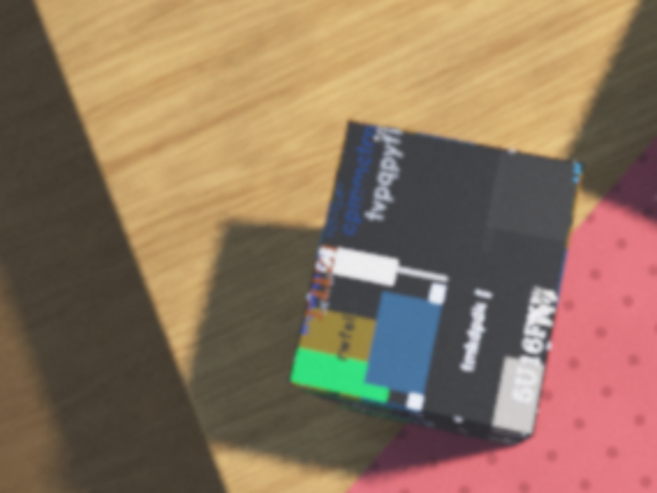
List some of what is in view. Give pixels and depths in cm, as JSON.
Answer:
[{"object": "box", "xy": [438, 283], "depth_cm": 35.8}]

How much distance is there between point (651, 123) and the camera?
549mm

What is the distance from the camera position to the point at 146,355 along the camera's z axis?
119.8 cm

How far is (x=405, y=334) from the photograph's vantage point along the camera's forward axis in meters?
0.356

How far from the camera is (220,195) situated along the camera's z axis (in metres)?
0.566
